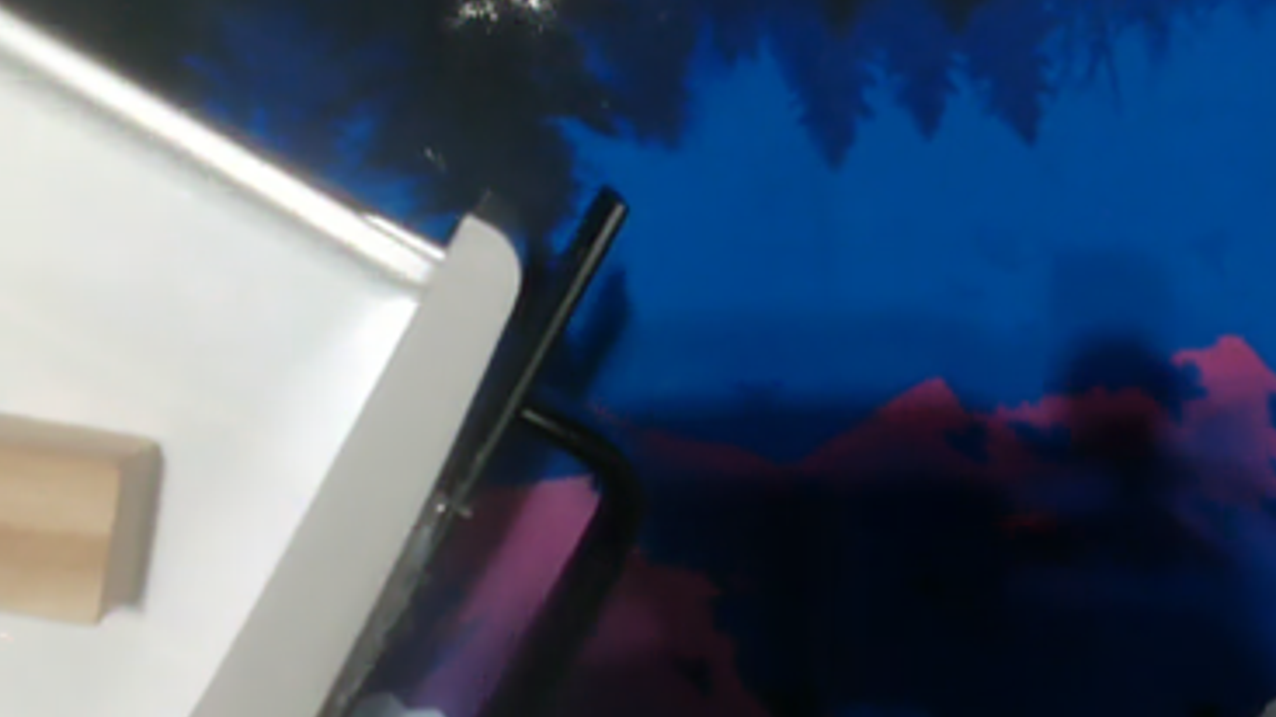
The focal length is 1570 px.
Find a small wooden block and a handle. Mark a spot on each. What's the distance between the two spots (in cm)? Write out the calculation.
Small wooden block: pixel (39, 520), depth ≈ 27.2 cm
Handle: pixel (568, 499), depth ≈ 40.7 cm
Gap across the image ≈ 8.7 cm
Depth gap = 40.7 - 27.2 = 13.5 cm
Distance = √(gap across the image² + depth gap²) = √(8.7² + 13.5²) = 16.1 cm
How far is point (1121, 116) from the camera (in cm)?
39.7
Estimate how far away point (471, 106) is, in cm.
39.3
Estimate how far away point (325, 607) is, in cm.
21.8
